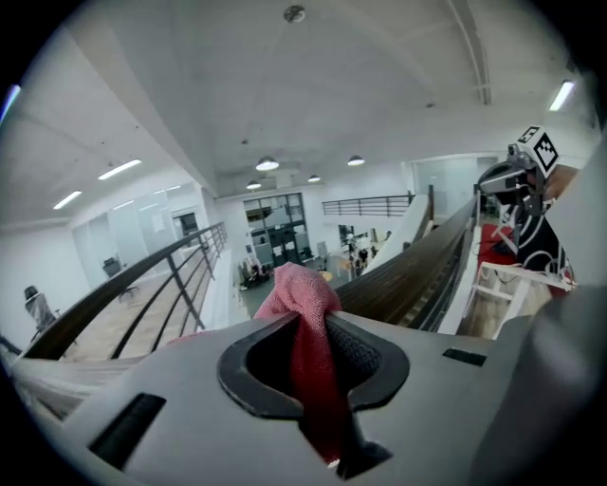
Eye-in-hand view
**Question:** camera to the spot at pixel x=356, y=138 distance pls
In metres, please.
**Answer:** 4.75m.

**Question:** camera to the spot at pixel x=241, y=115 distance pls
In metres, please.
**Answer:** 2.55m.

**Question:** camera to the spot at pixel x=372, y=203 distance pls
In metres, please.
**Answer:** 5.95m.

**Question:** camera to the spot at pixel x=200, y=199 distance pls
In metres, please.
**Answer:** 3.42m.

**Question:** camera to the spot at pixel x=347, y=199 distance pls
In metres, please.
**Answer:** 7.16m.

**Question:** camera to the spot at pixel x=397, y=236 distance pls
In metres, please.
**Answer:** 3.01m.

